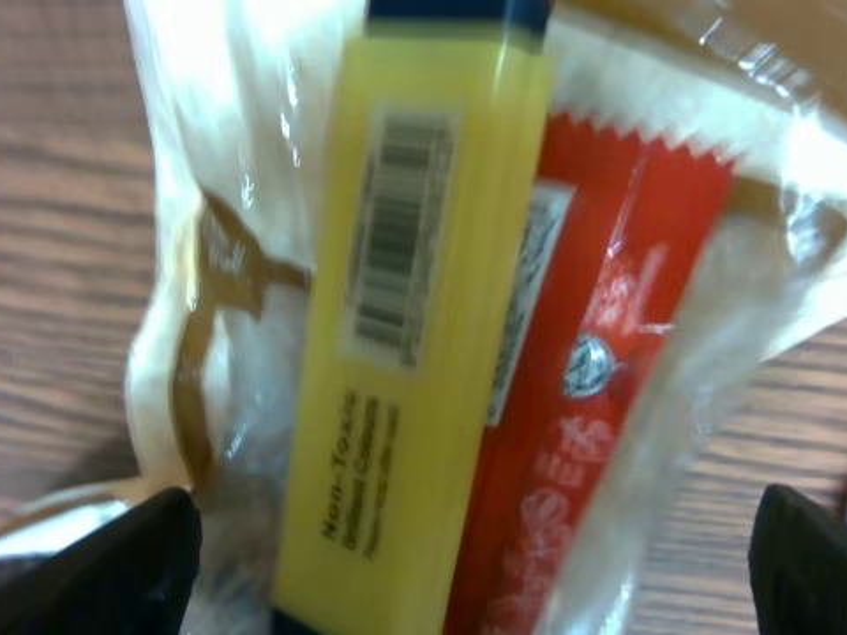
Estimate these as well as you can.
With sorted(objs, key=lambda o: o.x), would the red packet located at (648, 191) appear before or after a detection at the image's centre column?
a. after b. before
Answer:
a
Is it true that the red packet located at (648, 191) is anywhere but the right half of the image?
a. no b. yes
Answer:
a
